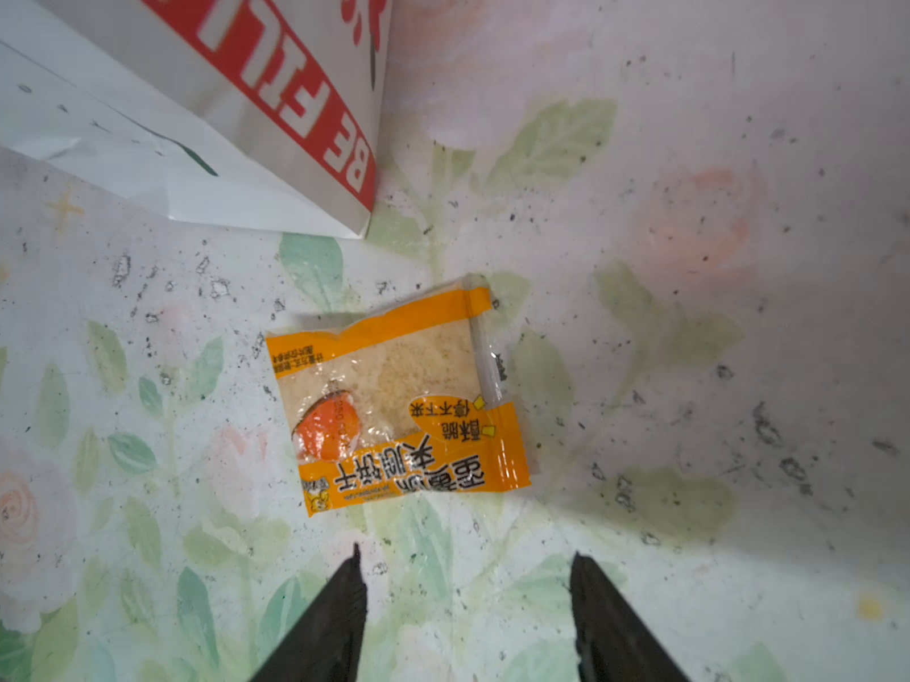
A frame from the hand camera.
the orange-yellow packet lateral displacement = 0.02 m to the left
distance from camera to the orange-yellow packet = 0.15 m
